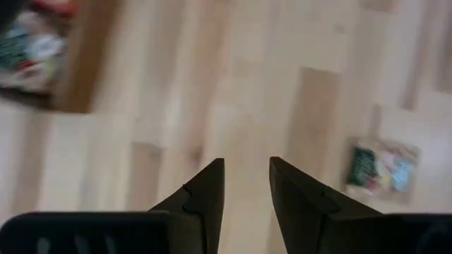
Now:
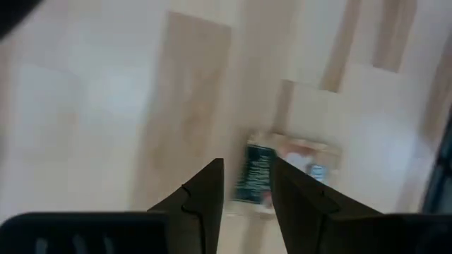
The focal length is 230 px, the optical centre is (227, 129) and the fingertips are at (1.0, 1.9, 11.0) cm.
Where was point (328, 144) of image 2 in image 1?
[411, 147]
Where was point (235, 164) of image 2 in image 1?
[347, 161]
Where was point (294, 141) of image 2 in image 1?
[386, 145]
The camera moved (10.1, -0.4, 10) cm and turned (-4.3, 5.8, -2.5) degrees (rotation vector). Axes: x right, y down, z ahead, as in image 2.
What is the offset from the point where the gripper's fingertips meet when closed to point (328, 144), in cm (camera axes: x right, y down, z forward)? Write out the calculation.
Match in image 1: (411, 147)
Lens distortion: small
Corrected for the turn = (411, 147) rotated by (4.3, -5.8, 2.5) degrees = (374, 136)
Shift in x = 374 - 328 = 46 px
Pixels from centre = 374 - 227 = 147 px
Depth = (focal length * move right - pixels from centre * move ahead) / shift = (230 * 10.1 - 147 * 10) / 46 = (2323 - 1470) / 46 = 853 / 46 = 18.5 cm
Right of the camera = (x - centre x) * depth / focal length = (328 - 227) * 18.5 / 230 = 8.1 cm
Down from the camera = (y - centre y) * depth / focal length = (144 - 129) * 18.5 / 230 = 1.2 cm
Offset = (right, down, depth) - fingertips = (8.1, 1.2, 18.5) - (1.0, 1.9, 11.0) = (7.1, -0.7, 7.5) cm
Is that point where the fingertips would close? no
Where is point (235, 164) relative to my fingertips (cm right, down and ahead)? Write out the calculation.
Match in image 1: (347, 161)
Lens distortion: small
Corrected for the turn = (347, 161) rotated by (4.3, -5.8, 2.5) degrees = (317, 147)
Shift in x = 317 - 235 = 82 px
Pixels from centre = 317 - 227 = 90 px
Depth = (focal length * move right - pixels from centre * move ahead) / shift = (230 * 10.1 - 90 * 10) / 82 = (2323 - 900) / 82 = 1423 / 82 = 17.4 cm
Right of the camera = (x - centre x) * depth / focal length = (235 - 227) * 17.4 / 230 = 0.6 cm
Down from the camera = (y - centre y) * depth / focal length = (164 - 129) * 17.4 / 230 = 2.6 cm
Offset = (right, down, depth) - fingertips = (0.6, 2.6, 17.4) - (1.0, 1.9, 11.0) = (-0.4, 0.7, 6.4) cm
Is that point where the fingertips would close? no
